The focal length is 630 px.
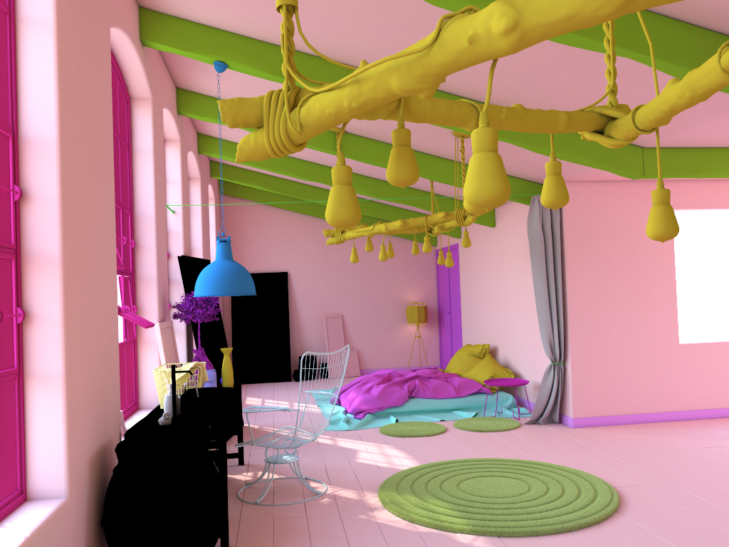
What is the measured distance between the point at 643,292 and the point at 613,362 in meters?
0.93

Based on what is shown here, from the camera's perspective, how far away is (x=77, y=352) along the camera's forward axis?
3.34m

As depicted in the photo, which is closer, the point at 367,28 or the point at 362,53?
the point at 367,28

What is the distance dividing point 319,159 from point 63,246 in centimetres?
632

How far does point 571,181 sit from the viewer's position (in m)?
7.56

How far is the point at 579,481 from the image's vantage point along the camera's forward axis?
5.22 meters

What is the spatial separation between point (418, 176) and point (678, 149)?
498 centimetres

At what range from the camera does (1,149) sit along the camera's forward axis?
2.99 meters

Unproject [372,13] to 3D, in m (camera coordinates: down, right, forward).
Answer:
(-1.90, 0.06, 4.47)

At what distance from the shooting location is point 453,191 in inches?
366

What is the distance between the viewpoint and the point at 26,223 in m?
3.14

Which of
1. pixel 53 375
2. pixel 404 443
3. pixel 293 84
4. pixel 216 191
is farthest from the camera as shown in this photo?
pixel 216 191

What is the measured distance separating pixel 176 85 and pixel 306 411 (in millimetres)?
4771

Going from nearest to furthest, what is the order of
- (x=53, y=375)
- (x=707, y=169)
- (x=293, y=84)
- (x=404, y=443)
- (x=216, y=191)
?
(x=293, y=84) → (x=53, y=375) → (x=707, y=169) → (x=404, y=443) → (x=216, y=191)

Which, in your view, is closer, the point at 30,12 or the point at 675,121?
the point at 30,12

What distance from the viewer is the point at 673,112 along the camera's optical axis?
188cm

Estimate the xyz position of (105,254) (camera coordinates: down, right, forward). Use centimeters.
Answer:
(-16, -162, 394)

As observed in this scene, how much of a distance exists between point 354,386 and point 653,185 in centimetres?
495

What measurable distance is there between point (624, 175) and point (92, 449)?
5.02 metres

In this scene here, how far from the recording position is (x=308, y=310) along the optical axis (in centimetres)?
1308

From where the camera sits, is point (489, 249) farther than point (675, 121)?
Yes

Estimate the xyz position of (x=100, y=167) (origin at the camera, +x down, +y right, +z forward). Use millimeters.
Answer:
(-700, -1633, 3908)

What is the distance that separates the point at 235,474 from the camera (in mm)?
5996
